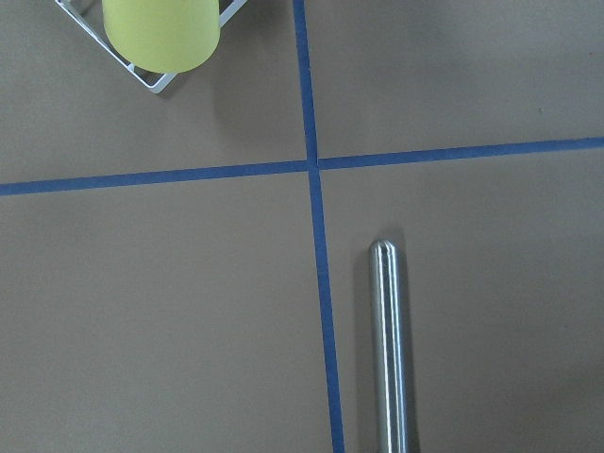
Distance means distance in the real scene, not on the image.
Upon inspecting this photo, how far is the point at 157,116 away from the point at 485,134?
0.942ft

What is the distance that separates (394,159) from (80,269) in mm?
284

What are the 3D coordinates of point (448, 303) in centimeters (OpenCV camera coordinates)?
(12.7, 6.4, 38.0)

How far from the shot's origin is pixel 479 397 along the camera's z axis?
37.8 cm

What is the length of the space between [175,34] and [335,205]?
183 millimetres

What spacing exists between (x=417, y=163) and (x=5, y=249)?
36.0cm

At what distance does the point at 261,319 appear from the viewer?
37.4cm

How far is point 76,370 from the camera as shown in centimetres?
36.7

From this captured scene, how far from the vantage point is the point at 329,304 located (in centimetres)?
37.6

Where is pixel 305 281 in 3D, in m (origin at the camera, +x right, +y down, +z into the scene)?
(0.002, 0.045, 0.376)

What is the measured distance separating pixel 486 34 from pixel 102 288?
40.2cm

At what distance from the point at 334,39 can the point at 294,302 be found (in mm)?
233

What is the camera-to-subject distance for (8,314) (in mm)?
367

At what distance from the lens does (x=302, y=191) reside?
380 mm

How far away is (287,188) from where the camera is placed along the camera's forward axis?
1.245 ft

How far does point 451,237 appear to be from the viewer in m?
0.38

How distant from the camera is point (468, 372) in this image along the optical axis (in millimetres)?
378

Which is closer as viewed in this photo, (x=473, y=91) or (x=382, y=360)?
(x=382, y=360)

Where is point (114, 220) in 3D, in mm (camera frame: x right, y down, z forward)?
(-160, -7, 373)
